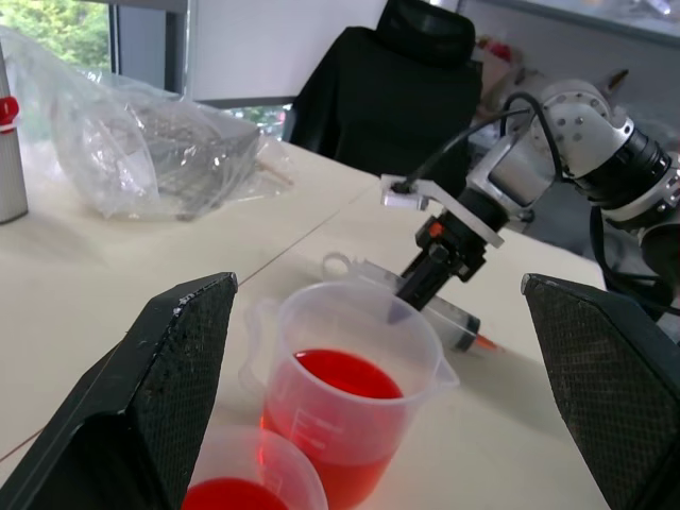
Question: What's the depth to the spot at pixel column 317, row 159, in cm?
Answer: 73.1 centimetres

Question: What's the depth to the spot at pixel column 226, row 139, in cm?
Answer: 49.3 centimetres

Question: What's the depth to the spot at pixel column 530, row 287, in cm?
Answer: 9.7 centimetres

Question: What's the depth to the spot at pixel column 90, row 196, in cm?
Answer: 37.5 centimetres

